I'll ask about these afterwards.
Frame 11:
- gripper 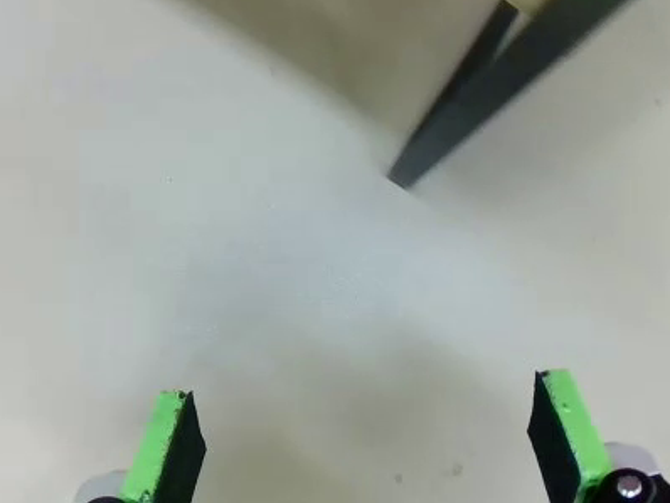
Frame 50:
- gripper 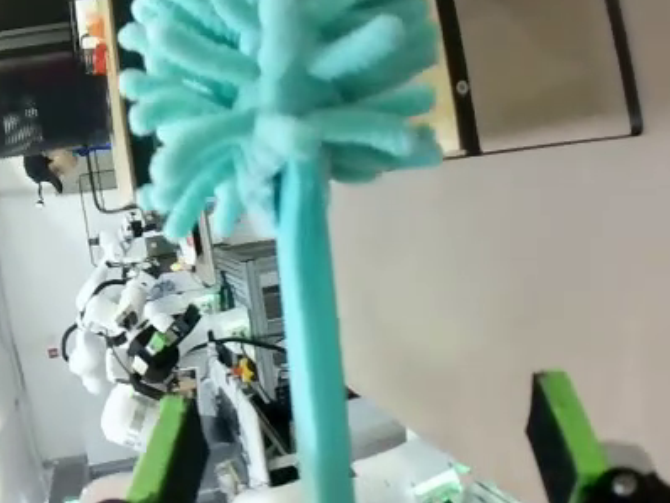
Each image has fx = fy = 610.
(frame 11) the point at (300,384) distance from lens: 23.9 centimeters
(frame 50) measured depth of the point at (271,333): 238.1 centimeters
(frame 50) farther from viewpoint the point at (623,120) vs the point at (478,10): the point at (478,10)
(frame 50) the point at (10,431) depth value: 473.2 centimeters
